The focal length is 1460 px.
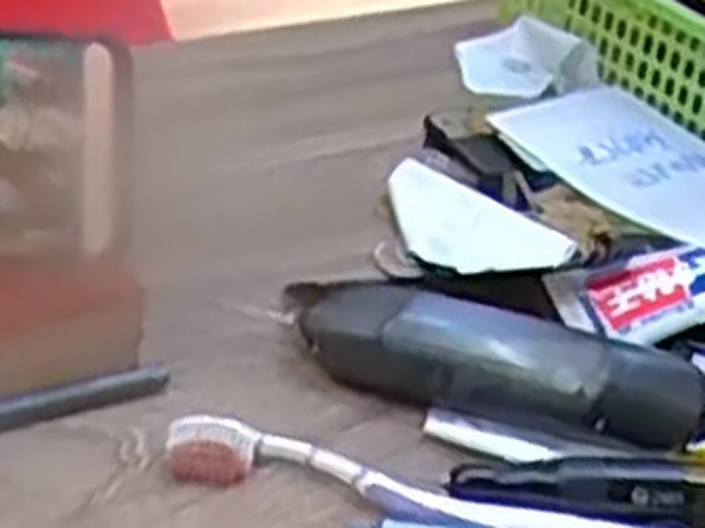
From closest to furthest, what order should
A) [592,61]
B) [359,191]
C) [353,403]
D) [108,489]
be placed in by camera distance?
[108,489] → [353,403] → [359,191] → [592,61]

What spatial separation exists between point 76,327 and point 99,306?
11 millimetres

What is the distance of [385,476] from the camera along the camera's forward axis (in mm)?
480

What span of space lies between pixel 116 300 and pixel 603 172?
0.814 feet

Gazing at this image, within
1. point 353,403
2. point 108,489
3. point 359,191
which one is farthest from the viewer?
point 359,191

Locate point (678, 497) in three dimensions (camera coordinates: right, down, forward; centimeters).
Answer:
(10.6, 7.6, 47.9)

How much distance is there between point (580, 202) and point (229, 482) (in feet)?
0.739

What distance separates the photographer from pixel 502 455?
50.1cm

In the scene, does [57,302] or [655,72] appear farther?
[655,72]

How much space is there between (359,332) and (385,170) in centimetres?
16.8

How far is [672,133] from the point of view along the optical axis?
0.691m

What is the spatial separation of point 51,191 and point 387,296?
126 millimetres

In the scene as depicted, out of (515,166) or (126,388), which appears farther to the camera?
(515,166)

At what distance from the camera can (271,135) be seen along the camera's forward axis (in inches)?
26.75

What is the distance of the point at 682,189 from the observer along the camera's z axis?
2.107 feet

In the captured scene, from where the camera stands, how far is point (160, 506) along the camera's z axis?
0.474 m

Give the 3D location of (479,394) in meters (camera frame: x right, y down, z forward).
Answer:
(0.045, 0.046, 0.517)

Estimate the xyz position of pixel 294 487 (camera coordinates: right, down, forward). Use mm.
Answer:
(-19, 74, 486)

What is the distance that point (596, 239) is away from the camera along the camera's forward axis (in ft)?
2.016

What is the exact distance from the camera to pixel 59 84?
0.475 metres

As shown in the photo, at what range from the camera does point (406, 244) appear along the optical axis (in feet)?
2.005

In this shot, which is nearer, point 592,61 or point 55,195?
point 55,195

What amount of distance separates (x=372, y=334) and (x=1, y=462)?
0.441 ft
